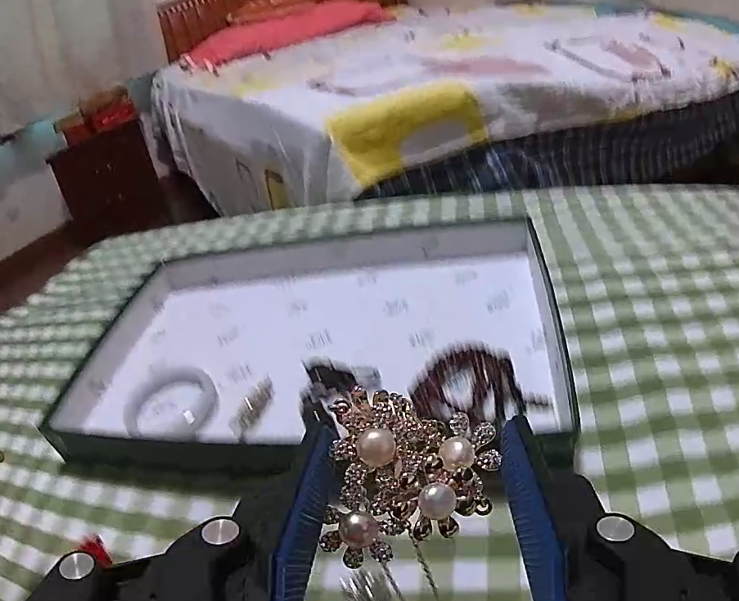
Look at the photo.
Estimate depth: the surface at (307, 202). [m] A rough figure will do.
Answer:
0.67 m.
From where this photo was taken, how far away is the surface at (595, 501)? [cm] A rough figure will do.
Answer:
8 cm.
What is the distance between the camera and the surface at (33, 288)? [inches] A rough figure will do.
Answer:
75 in.
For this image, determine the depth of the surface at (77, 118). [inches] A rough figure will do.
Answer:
76 in.
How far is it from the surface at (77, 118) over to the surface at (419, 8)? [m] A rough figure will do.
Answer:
1.88 m.
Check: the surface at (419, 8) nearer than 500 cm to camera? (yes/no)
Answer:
Yes.
